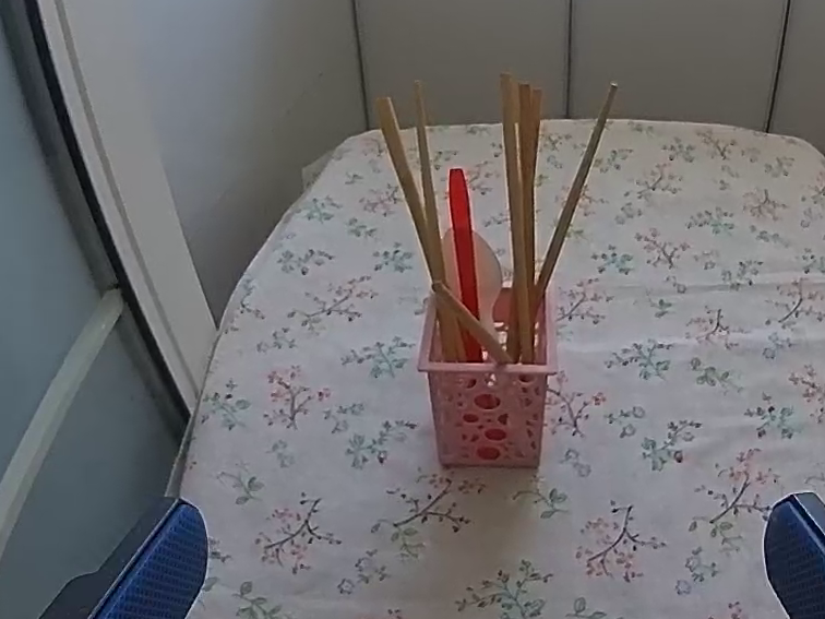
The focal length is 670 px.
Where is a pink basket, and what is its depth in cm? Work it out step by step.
Position in the image: (487, 409)
Edge pixels: (428, 382), (547, 388)
Apparent span = sqrt((547 - 428)**2 + (388 - 382)**2) = 119 px
True span ~ 7.0 cm
Depth = focal length * true span / apparent span = 670 * 7.0 / 119 = 39.4 cm
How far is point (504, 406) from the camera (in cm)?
40.3
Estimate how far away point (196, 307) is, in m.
0.489
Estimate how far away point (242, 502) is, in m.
0.420
